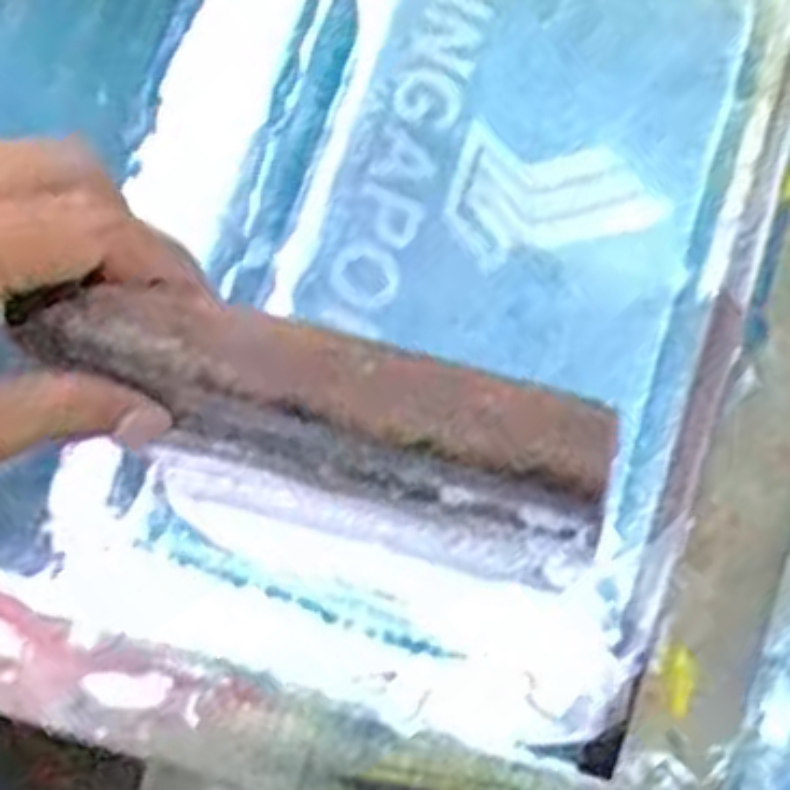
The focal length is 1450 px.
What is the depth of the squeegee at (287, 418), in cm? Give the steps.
Endpoints: (5, 322), (608, 488)
Actual size ≈ 16.4 cm
Size in pixels = √((608 − 5)² + (488 − 322)²) = 625 px
Depth = focal length × actual size ÷ size in pixels = 1450 × 16.4 ÷ 625 = 38.0 cm
